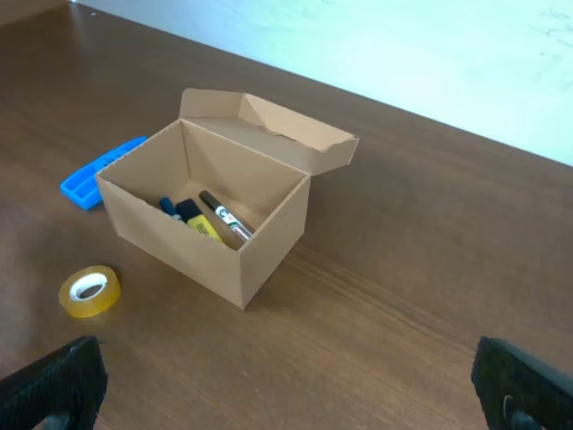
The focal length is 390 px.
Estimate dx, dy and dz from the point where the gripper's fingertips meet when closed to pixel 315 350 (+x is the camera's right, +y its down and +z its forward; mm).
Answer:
(29, 105, 303)

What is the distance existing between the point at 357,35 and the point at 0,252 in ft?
2.061

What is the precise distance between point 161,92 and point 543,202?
26.27 inches

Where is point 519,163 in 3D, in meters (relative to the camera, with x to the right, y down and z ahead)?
(0.384, -0.085, 0.627)

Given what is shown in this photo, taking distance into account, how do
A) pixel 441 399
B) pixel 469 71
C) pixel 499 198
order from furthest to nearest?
pixel 469 71, pixel 499 198, pixel 441 399

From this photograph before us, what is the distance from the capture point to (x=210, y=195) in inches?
20.83

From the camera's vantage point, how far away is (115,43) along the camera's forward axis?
2.786ft

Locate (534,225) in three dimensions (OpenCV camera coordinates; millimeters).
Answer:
(347, 14, 533)

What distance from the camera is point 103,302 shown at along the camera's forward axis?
0.414 metres

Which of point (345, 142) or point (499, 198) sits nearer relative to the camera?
point (345, 142)

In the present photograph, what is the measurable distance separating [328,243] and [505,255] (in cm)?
23.0

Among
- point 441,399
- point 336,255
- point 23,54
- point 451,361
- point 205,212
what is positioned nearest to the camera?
point 441,399

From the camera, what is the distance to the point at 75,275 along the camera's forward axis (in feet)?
1.400

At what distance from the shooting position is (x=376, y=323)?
0.421 m

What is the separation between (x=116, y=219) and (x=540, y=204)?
585 mm

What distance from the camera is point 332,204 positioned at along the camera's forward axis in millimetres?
543

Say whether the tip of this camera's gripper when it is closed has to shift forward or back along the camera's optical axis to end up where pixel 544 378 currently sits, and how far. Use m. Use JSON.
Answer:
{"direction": "back", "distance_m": 0.024}

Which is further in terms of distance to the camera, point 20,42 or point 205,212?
point 20,42

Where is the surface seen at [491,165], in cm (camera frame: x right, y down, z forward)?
(33.2, -8.0, 61.8)

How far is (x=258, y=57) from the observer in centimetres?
81.9

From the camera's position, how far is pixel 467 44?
59.7cm

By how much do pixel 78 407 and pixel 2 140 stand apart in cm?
67.5

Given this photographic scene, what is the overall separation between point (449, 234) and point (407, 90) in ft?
1.018

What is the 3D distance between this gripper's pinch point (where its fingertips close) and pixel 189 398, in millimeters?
313

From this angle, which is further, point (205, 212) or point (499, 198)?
point (499, 198)

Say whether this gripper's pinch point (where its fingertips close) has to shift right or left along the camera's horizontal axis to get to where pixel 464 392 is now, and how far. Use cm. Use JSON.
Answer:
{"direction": "right", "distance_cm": 17.4}

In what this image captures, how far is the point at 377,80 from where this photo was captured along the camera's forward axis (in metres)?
0.713
